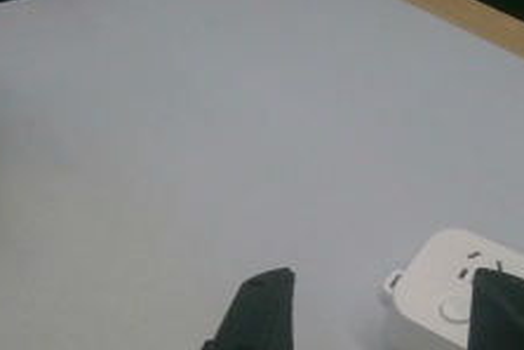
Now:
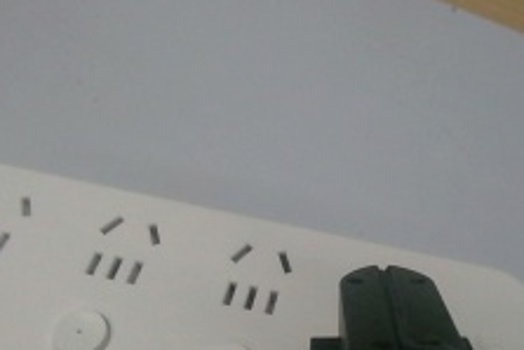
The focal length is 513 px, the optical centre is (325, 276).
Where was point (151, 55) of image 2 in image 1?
out of view
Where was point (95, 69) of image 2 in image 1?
[497, 184]
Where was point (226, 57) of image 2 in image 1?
out of view
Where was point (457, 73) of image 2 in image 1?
out of view
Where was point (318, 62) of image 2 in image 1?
out of view
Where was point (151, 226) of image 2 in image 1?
out of view
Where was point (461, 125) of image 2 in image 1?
out of view
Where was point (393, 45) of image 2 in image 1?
out of view
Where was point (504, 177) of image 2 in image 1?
out of view
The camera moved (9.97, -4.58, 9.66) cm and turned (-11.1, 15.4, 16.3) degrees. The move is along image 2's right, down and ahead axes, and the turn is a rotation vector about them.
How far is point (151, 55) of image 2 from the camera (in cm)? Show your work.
Same point in image 1: out of view, so can't triangulate
Depth ≈ 24.4 cm
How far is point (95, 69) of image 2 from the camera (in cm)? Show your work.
Same point in image 1: (497, 184)
Lens distortion: small
Without the rotation = (497, 184) rotated by (11.1, -15.4, -16.3) degrees = (313, 57)
Disparity in x = 313 − 95 = 218 px
Pixels from centre = 313 − 325 = -12 px
Depth = (focal length × move right − pixels from centre × move ahead) / disparity = (513 × 9.97 − (-12) × 9.66) / 218 = (5114.61 − (-115.92)) / 218 = 5230.53 / 218 = 24.0 cm
